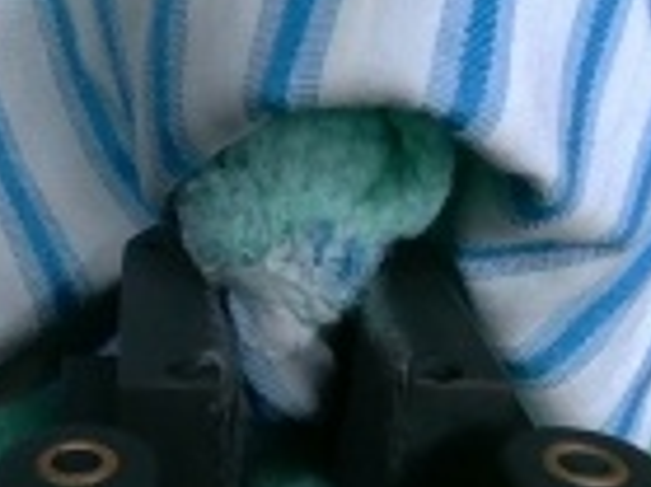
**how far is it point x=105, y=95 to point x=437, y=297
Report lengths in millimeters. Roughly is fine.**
Estimated: 34 mm.

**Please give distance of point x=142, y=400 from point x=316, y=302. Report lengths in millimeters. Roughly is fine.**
It comes to 20 mm.

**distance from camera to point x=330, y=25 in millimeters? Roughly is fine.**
Somewhere near 76 mm.

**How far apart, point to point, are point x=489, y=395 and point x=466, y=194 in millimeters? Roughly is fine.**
Estimated: 21 mm.

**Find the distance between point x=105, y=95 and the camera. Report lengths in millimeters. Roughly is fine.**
It's about 90 mm away.

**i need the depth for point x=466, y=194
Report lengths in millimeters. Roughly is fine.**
Depth: 92 mm.

